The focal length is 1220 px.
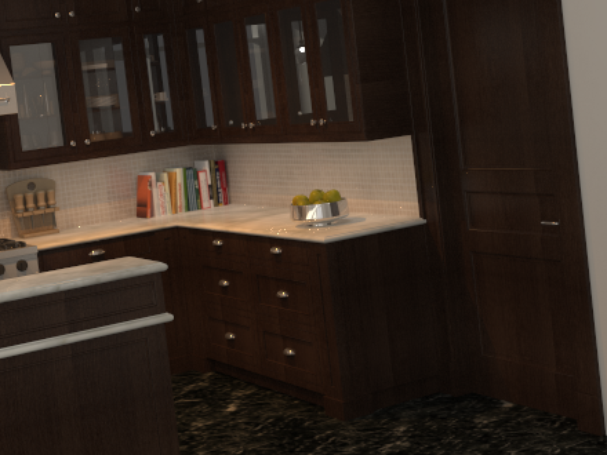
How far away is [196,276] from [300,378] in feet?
3.89

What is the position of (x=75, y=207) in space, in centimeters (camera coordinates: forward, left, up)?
(769, 144, 13)

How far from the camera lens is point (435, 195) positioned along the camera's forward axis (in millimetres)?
6142

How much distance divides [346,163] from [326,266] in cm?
99

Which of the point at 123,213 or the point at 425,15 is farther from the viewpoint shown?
the point at 123,213

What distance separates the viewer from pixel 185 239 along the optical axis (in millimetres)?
7337

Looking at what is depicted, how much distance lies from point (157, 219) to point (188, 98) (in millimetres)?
798

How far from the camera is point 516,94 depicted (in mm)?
5646

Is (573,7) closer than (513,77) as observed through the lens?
Yes

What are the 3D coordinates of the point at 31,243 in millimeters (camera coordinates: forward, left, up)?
(7097, 1586, -89)

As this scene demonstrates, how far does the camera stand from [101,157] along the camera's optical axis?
293 inches

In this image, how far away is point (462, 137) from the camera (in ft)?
19.8

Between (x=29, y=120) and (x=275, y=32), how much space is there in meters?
1.64

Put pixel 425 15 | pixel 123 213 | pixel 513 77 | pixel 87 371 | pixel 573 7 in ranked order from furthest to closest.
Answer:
pixel 123 213 > pixel 425 15 > pixel 513 77 > pixel 573 7 > pixel 87 371

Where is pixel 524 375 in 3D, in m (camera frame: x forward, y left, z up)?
(5.92, -1.06, -0.70)

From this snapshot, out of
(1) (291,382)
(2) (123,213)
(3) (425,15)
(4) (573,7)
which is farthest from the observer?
(2) (123,213)

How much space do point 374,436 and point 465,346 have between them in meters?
0.80

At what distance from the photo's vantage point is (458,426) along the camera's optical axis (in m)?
5.75

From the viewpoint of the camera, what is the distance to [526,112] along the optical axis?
561cm

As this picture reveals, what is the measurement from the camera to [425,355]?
20.7 feet

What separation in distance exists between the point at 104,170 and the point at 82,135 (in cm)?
45

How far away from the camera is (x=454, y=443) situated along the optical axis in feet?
18.1
